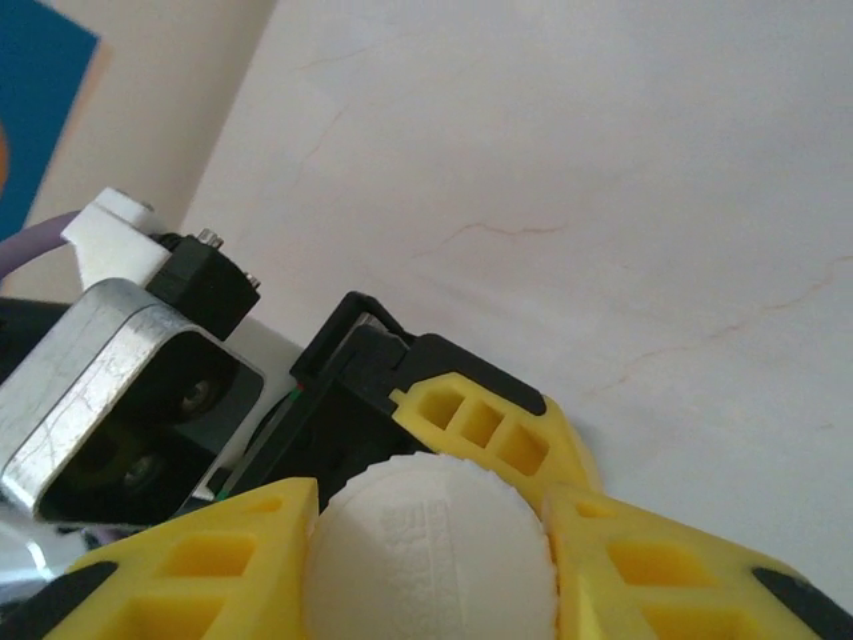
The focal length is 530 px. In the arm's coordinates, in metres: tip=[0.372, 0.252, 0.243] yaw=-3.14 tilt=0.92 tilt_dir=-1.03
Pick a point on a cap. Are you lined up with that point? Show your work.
Cap: at (435, 532)
Spot straight below the gripper: (431, 507)
Gap right in the image ≈ 0.009 m
Gap up in the image ≈ -0.002 m
Image right, in the arm's axes = (cos(yaw), sin(yaw)) = (cos(-3.14), sin(-3.14)) = (-1.000, -0.002)
Image up, in the arm's axes = (-sin(yaw), cos(yaw)) = (0.002, -1.000)
Move = gap right × image right + gap up × image up = 0.009 × (-1.000, -0.002) + (-0.002) × (0.002, -1.000) = (-0.009, 0.002) m
New position = tip + move = (0.372, 0.252) + (-0.009, 0.002) = (0.363, 0.254) m
Distance to move = √((-0.009)² + 0.002²) = 0.009 m
Lined up (within 0.02 m)? 0.009 < 0.02, so yes
